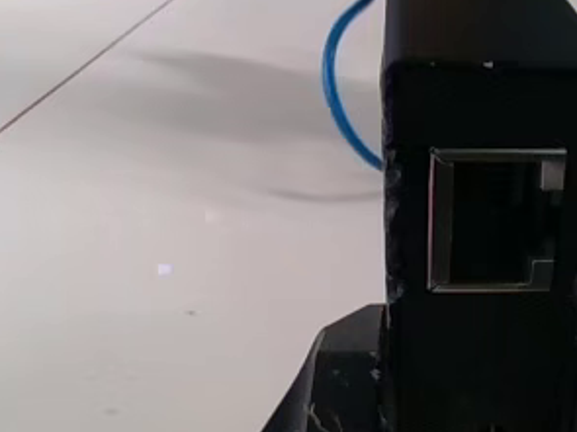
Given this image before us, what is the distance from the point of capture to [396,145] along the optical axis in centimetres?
7.2

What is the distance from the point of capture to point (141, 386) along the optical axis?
0.697 feet

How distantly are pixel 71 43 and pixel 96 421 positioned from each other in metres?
0.26

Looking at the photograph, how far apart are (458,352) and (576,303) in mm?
13

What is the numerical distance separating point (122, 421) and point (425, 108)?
0.512ft

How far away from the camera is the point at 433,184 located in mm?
73

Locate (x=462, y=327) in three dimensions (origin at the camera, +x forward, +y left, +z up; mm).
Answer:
(75, -17, -11)

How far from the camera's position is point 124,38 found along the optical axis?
0.42 m

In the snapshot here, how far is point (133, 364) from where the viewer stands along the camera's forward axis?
0.22 meters

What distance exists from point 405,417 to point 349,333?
0.01 metres

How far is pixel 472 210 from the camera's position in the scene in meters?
0.07

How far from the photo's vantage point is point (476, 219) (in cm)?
7.3

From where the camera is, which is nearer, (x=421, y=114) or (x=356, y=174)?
(x=421, y=114)

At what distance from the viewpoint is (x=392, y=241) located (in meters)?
0.07

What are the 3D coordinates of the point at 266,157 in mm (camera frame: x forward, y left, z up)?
(318, 8, 23)

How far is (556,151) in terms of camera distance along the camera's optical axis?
0.231 feet

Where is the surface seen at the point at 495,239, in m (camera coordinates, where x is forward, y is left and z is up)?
(0.073, -0.020, -0.002)

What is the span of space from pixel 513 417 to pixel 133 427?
14.2 cm

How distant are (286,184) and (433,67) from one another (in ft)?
0.76
